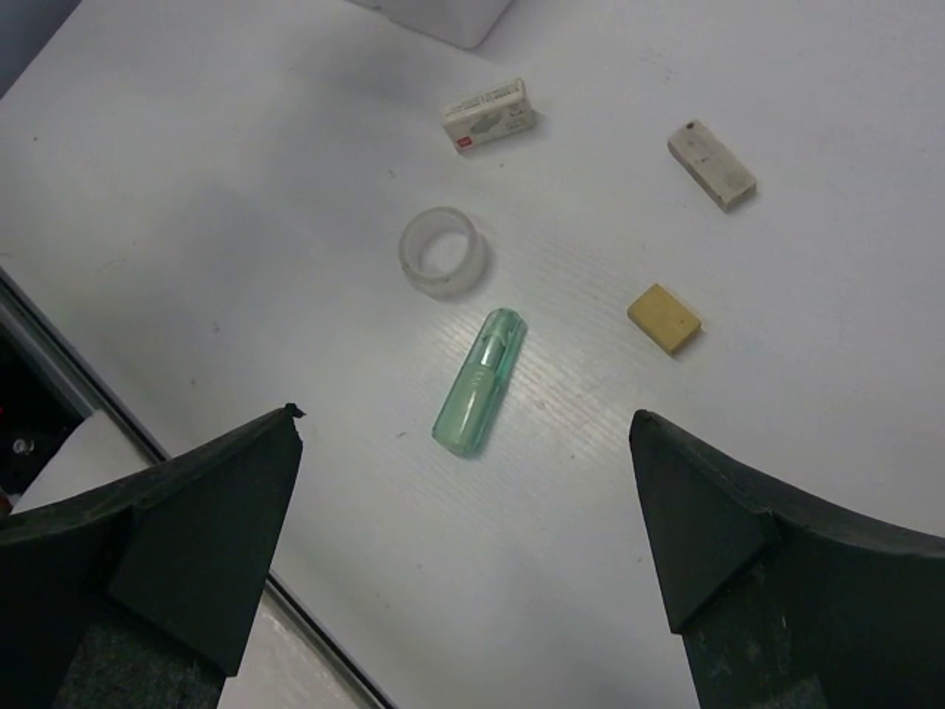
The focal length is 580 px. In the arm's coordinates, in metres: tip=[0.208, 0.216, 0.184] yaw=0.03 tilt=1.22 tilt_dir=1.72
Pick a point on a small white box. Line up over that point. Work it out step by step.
Small white box: pixel (488, 115)
Where the gripper would land: (572, 486)
Offset right in the picture ≈ -0.036 m
Offset up in the picture ≈ 0.218 m
Picture right, in the arm's axes = (cos(yaw), sin(yaw)) = (cos(0.03), sin(0.03)) = (1.000, 0.030)
Picture up, in the arm's axes = (-sin(yaw), cos(yaw)) = (-0.030, 1.000)
Move = offset right × picture right + offset up × picture up = -0.036 × (1.000, 0.030) + 0.218 × (-0.030, 1.000) = (-0.043, 0.217) m
New position = tip + move = (0.208, 0.216) + (-0.043, 0.217) = (0.165, 0.433) m
Length of the move = √((-0.043)² + 0.217²) = 0.221 m
Lined up already (within 0.02 m)? 0.221 ≥ 0.02, so no
